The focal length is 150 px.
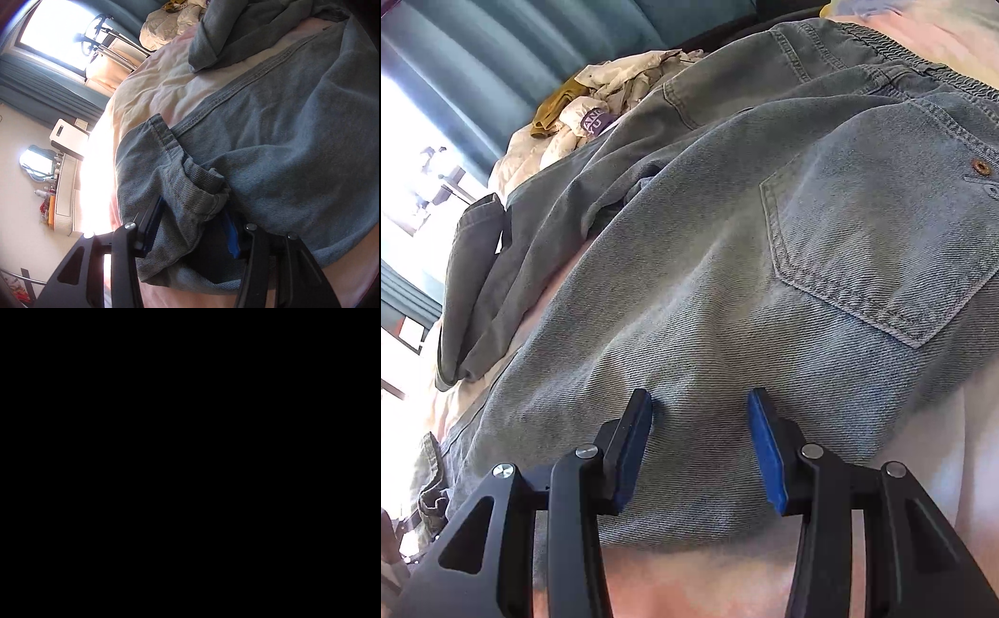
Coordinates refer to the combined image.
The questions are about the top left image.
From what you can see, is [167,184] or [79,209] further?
[79,209]

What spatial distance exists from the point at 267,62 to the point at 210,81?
0.316 feet

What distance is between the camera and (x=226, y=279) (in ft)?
0.31

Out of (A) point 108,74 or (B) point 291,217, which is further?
(A) point 108,74

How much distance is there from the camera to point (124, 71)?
0.95 metres

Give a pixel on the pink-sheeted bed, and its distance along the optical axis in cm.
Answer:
(151, 78), 30.2 cm

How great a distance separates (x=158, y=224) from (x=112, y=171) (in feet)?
0.81

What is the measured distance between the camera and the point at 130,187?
5.27 inches

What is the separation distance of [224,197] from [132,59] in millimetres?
1305

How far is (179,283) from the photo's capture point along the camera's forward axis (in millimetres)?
96

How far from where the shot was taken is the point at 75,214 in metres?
0.73

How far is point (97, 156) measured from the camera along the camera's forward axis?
0.36m

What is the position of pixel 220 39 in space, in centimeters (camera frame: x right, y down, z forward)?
(4.9, -18.3, 15.7)

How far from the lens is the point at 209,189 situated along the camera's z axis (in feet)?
0.34

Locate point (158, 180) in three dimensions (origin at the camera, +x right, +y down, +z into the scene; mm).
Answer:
(-27, 16, 124)

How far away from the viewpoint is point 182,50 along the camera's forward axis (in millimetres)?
266

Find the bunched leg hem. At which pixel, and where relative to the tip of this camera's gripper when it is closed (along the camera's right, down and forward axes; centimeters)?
(180, 189), offset (-0.6, -1.4, -2.6)

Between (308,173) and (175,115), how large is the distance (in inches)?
7.85

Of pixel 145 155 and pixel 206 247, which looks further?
pixel 145 155
